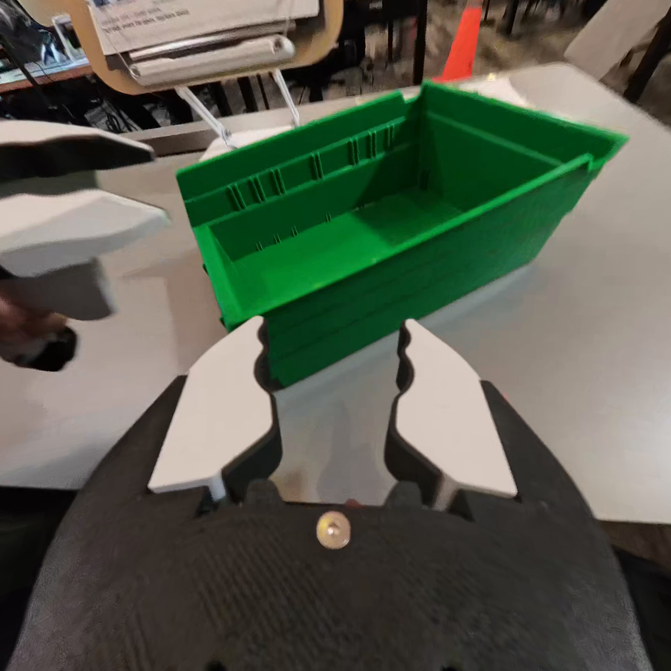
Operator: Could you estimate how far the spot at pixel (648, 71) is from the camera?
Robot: Close to 1559 millimetres.
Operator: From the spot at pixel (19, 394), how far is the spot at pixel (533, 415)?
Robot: That's roughly 439 millimetres.
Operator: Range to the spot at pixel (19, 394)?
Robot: Close to 265 millimetres.
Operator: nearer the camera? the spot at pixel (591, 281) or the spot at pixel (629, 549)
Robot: The spot at pixel (629, 549) is nearer the lens.
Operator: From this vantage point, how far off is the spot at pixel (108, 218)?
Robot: It's 109 millimetres away.
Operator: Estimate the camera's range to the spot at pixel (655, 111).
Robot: 1726 millimetres from the camera.
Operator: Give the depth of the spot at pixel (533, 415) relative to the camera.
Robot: Close to 192 millimetres.
